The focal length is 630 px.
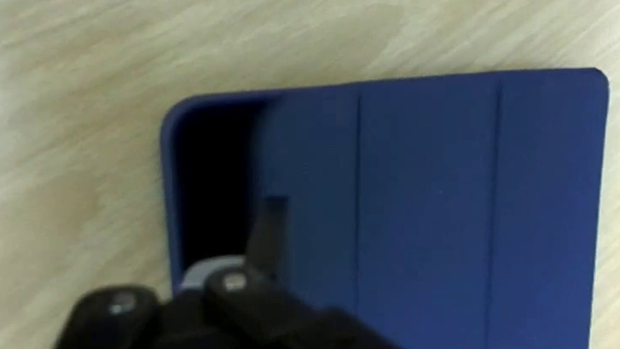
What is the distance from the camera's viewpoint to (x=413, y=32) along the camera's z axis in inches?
9.73

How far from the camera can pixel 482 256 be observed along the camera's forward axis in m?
0.275

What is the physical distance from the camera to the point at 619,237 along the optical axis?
0.328 meters

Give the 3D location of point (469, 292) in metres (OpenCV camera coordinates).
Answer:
(0.071, 0.052, 0.277)

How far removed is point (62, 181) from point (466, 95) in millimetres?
156

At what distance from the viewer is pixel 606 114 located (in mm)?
283

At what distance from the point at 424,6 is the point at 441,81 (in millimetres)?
31

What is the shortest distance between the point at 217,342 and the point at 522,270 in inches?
8.09

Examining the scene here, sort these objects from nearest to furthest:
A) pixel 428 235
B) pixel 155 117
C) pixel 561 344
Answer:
1. pixel 155 117
2. pixel 428 235
3. pixel 561 344

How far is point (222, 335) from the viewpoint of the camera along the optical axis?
11.5cm

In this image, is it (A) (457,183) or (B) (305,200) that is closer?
(B) (305,200)

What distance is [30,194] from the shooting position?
8.10 inches

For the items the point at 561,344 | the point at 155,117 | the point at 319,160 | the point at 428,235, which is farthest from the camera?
the point at 561,344

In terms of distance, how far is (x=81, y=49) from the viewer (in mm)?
202

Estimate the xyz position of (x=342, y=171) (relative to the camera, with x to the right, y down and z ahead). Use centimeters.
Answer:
(1.3, -0.1, 24.2)

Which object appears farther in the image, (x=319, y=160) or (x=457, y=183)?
(x=457, y=183)

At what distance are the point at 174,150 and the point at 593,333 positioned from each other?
0.250 m

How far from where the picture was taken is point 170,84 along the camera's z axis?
21.4 cm

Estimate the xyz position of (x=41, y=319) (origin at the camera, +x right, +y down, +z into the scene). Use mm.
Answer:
(-89, 48, 216)

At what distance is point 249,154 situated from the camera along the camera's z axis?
229 millimetres

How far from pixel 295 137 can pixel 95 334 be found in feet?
0.459

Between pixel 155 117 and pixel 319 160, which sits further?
pixel 319 160

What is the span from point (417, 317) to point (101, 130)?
15.0cm
